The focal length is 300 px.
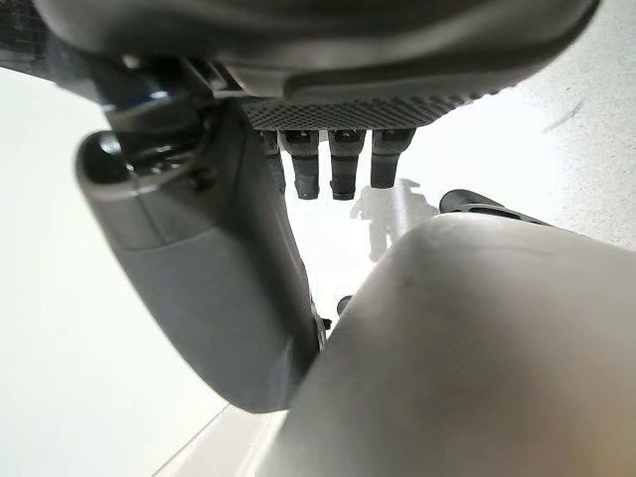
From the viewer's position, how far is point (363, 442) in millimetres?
65

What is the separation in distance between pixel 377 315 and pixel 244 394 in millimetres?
44

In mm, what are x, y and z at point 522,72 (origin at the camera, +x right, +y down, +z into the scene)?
(45, -38, 67)

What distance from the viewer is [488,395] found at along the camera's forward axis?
0.226 ft

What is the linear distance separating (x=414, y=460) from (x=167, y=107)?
8.0 cm

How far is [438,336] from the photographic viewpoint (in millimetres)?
83

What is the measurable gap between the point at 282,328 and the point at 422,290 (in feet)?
0.172

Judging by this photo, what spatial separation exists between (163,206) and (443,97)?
70 mm

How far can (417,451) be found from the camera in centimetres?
6.2

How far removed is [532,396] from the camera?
0.068 meters

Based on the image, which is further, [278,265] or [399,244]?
[399,244]

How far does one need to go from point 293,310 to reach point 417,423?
0.119 ft

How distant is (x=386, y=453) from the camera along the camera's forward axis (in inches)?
2.47

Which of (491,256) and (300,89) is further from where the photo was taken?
(491,256)

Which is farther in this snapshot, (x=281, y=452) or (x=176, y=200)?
(x=281, y=452)

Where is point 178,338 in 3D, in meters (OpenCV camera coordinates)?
(-0.030, 0.020, 0.066)

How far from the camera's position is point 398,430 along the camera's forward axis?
65mm

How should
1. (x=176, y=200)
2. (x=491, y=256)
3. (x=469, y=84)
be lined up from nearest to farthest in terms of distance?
1. (x=176, y=200)
2. (x=469, y=84)
3. (x=491, y=256)

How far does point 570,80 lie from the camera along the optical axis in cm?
55.2

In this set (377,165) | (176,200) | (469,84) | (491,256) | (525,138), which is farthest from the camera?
(525,138)

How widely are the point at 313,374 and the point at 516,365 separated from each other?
0.166ft

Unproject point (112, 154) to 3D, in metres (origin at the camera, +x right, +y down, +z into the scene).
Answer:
(-0.033, -0.015, 0.050)

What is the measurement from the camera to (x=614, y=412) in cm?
6.5
